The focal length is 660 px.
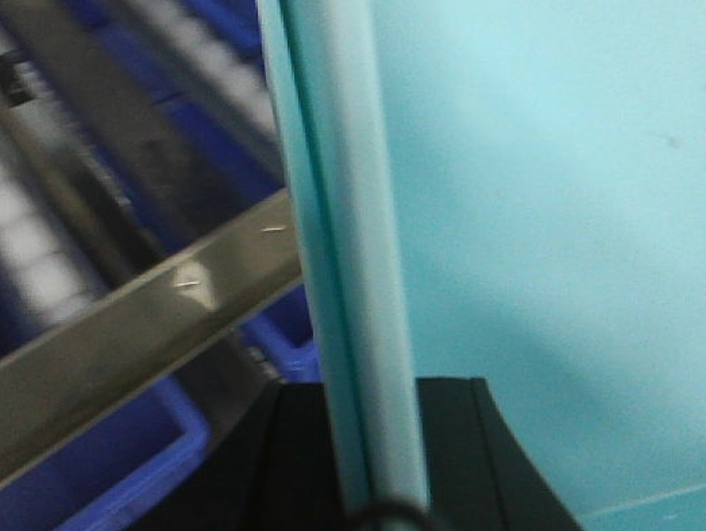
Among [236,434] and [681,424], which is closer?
[236,434]

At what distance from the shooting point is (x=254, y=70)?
0.49m

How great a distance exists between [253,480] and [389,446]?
0.055 feet

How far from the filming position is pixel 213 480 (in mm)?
80

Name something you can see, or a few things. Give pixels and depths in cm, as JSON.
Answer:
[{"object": "pale blue bin", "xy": [582, 207], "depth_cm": 16.3}]

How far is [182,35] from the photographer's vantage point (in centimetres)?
51.6

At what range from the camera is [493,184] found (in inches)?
6.14

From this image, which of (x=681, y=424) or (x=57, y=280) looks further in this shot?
(x=57, y=280)

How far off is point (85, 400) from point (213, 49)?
0.28 meters

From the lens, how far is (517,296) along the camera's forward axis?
16.7 centimetres

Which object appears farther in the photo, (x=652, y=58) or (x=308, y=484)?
(x=652, y=58)

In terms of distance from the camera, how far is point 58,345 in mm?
329

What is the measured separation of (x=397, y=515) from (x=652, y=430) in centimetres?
13.9

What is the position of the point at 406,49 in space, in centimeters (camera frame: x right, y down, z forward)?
(1.2, -4.7, 14.5)

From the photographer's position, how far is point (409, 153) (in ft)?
0.49

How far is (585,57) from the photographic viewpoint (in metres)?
0.15

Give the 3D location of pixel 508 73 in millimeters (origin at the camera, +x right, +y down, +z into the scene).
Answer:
(35, -44, 150)
